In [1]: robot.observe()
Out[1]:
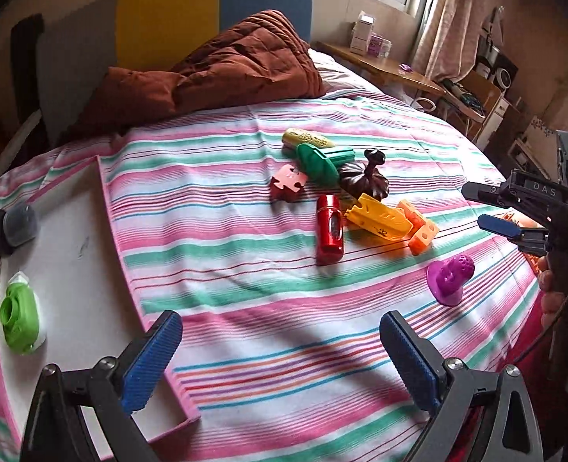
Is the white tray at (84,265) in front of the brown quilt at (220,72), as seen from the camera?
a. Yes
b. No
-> a.
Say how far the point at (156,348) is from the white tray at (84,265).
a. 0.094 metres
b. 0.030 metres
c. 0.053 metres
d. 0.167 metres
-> d.
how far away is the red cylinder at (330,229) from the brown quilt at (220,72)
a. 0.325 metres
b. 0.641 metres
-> a.
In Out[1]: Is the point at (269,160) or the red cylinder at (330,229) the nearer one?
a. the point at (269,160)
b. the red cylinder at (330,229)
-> b.
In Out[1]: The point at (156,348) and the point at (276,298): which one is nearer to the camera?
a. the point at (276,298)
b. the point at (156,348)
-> b.
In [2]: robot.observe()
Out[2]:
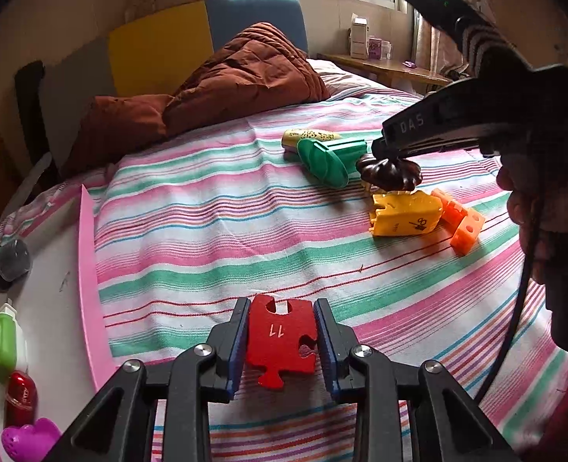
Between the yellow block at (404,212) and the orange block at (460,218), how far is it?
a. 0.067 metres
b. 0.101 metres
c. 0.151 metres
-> a.
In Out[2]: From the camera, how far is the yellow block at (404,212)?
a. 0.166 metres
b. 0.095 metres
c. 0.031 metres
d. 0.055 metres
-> a.
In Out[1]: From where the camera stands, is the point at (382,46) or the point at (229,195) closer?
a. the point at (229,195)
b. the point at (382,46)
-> a.
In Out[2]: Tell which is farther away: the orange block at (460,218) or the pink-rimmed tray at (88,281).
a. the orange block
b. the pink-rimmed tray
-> a.
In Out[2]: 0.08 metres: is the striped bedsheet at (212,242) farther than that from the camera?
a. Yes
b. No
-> a.
